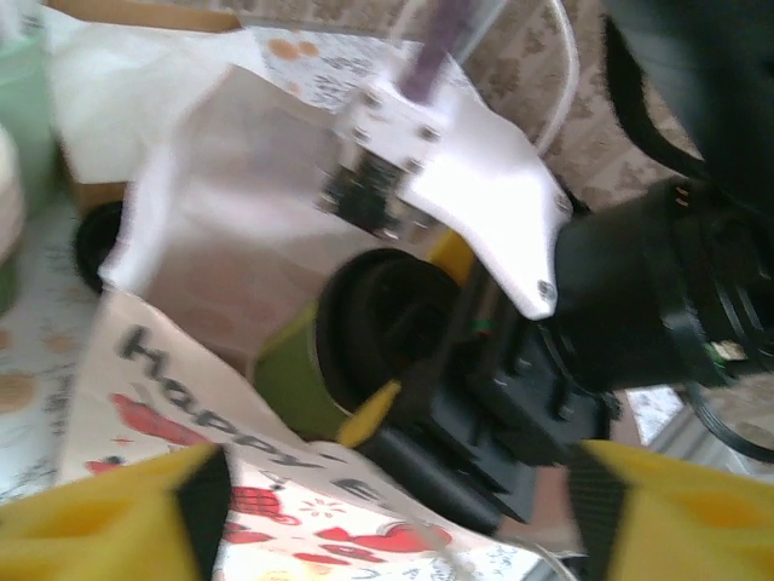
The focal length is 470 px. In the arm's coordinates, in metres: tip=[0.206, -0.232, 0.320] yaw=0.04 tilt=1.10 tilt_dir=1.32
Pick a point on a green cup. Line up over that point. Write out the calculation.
Green cup: at (26, 91)
Spot straight below the gripper: (183, 555)
Offset right in the picture ≈ -0.162 m
Offset up in the picture ≈ 0.240 m
Picture right, in the arm's axes = (cos(yaw), sin(yaw)) = (cos(0.04), sin(0.04)) = (0.999, 0.040)
Picture up, in the arm's axes = (-sin(yaw), cos(yaw)) = (-0.040, 0.999)
Move = offset right × picture right + offset up × picture up = -0.162 × (0.999, 0.040) + 0.240 × (-0.040, 0.999) = (-0.171, 0.233) m
Goal = tip + move = (0.206, -0.232) + (-0.171, 0.233) = (0.035, 0.001) m
Distance to move = √((-0.171)² + 0.233²) = 0.289 m
Lined up before the move (within 0.02 m)? 0.289 ≥ 0.02, so no
